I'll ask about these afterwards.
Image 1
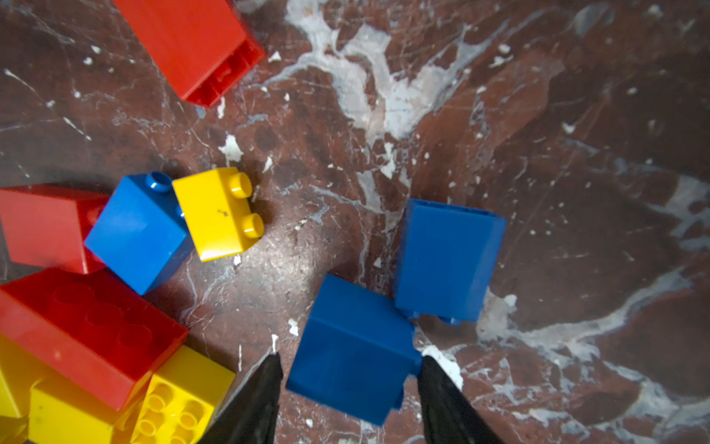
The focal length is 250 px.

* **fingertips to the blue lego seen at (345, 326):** Right 0.1 centimeters, up 2.0 centimeters, forward 0.0 centimeters
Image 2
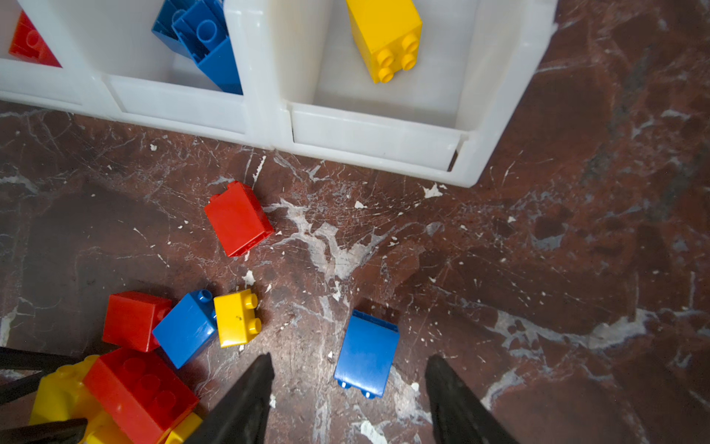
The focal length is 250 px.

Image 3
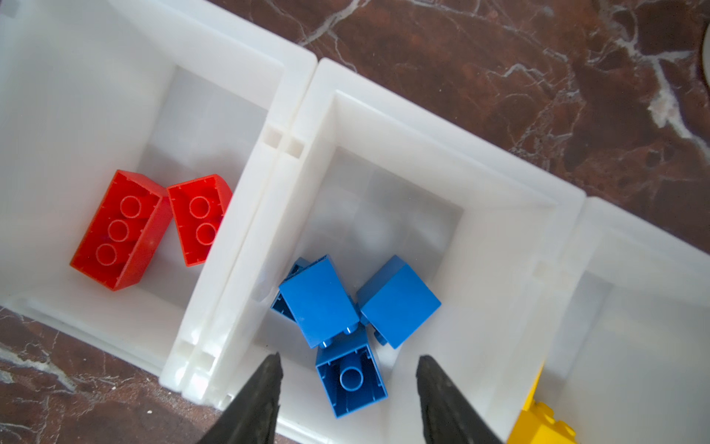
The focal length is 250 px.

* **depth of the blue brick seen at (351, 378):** 14.4 centimeters
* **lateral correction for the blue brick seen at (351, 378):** Right 0.5 centimeters
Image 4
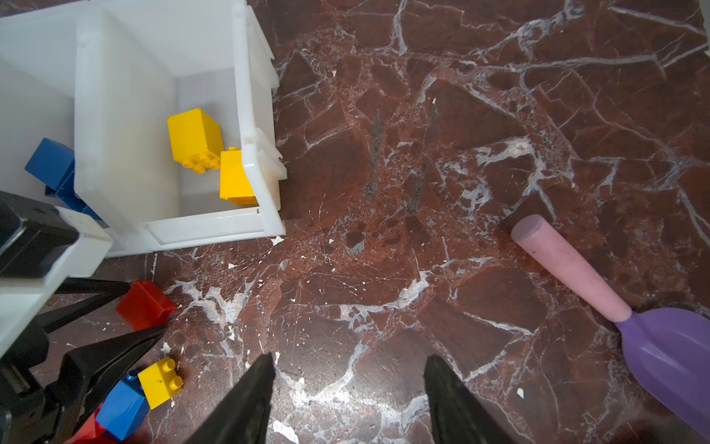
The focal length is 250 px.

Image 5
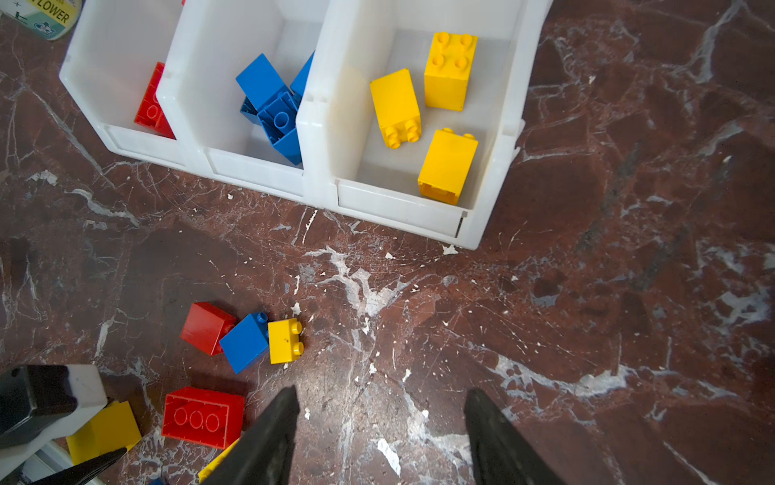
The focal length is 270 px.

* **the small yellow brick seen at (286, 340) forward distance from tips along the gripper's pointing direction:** 10.8 centimeters
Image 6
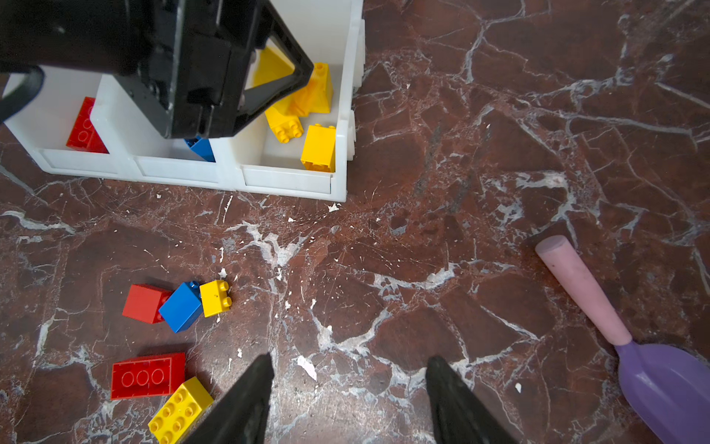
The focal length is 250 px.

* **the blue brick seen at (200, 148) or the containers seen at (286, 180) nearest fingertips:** The containers
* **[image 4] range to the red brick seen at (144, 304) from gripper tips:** 22.7 centimeters
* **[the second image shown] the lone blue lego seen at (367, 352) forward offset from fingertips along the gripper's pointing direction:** 4.3 centimeters
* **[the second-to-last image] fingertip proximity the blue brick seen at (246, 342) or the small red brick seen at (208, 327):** The blue brick
